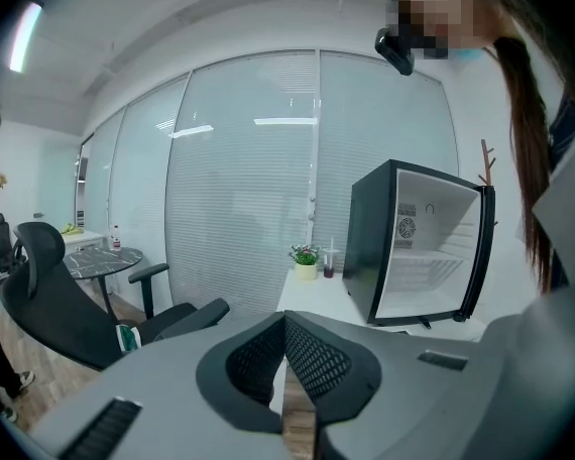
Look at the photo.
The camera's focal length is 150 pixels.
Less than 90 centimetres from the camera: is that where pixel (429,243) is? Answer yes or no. Yes
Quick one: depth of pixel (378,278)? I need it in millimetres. 356 millimetres
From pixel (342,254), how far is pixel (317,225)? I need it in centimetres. 22 centimetres
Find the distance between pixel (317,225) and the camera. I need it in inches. 33 inches
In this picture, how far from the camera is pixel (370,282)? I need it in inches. 16 inches
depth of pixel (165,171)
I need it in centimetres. 95 centimetres
